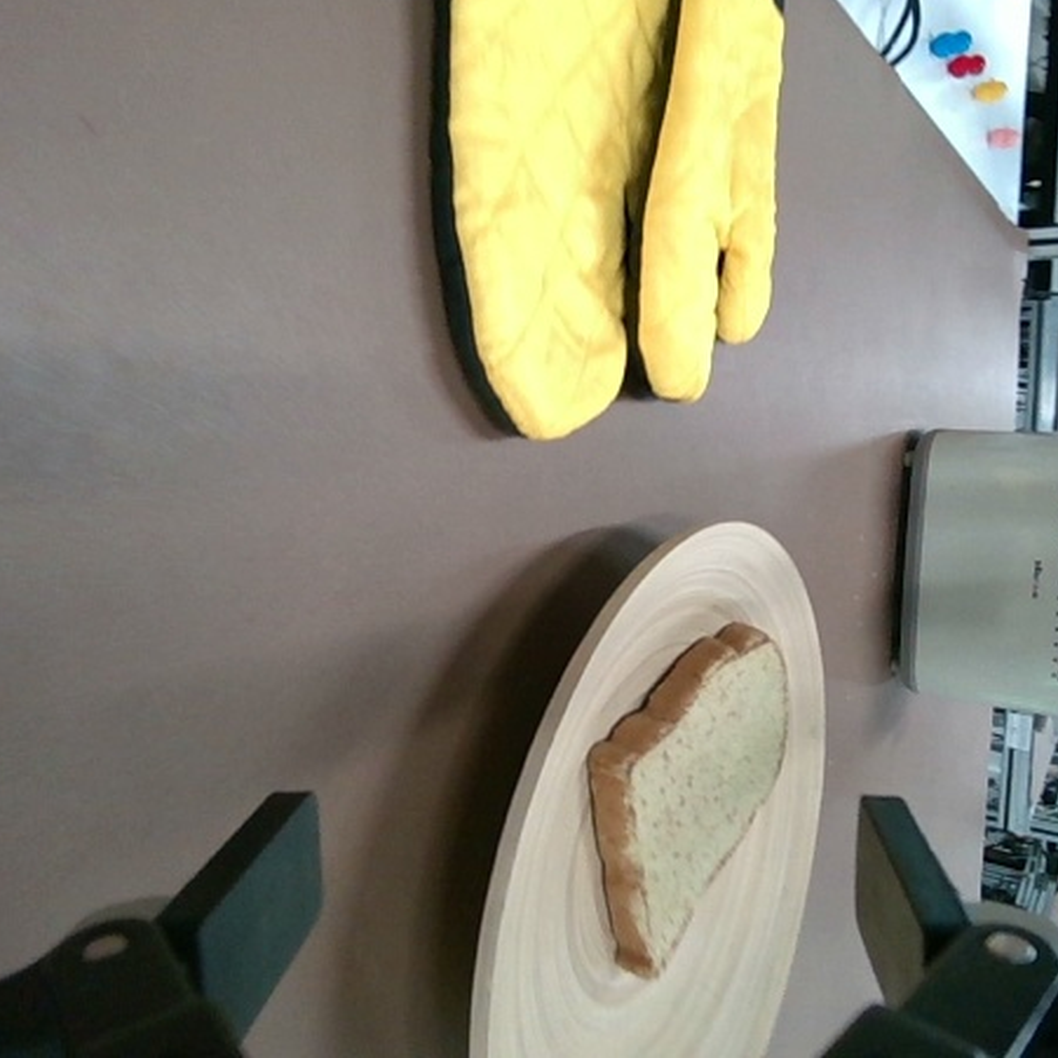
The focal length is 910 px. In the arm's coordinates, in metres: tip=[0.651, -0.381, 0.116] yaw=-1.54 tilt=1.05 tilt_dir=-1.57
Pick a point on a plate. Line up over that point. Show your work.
Plate: pixel (552, 998)
Spot straight below the gripper: (192, 737)
Gap right in the picture ≈ 0.123 m
Gap up in the picture ≈ -0.139 m
Picture right, in the arm's axes = (cos(yaw), sin(yaw)) = (cos(-1.54), sin(-1.54)) = (0.031, -1.000)
Picture up, in the arm's axes = (-sin(yaw), cos(yaw)) = (1.000, 0.031)
Move = gap right × picture right + gap up × picture up = 0.123 × (0.031, -1.000) + (-0.139) × (1.000, 0.031) = (-0.135, -0.127) m
Target = tip + move = (0.651, -0.381) + (-0.135, -0.127) = (0.516, -0.508) m
Length of the move = √((-0.135)² + (-0.127)²) = 0.185 m
Lined up before the move (within 0.02 m)? 0.185 ≥ 0.02, so no
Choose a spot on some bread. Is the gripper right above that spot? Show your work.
Bread: pixel (681, 775)
Spot straight below the gripper: (192, 737)
Gap right in the picture ≈ 0.203 m
Gap up in the picture ≈ -0.079 m
Picture right, in the arm's axes = (cos(yaw), sin(yaw)) = (cos(-1.54), sin(-1.54)) = (0.031, -1.000)
Picture up, in the arm's axes = (-sin(yaw), cos(yaw)) = (1.000, 0.031)
Move = gap right × picture right + gap up × picture up = 0.203 × (0.031, -1.000) + (-0.079) × (1.000, 0.031) = (-0.073, -0.205) m
Target = tip + move = (0.651, -0.381) + (-0.073, -0.205) = (0.578, -0.586) m
Length of the move = √((-0.073)² + (-0.205)²) = 0.218 m
Lined up (within 0.02 m)? 0.218 ≥ 0.02, so no
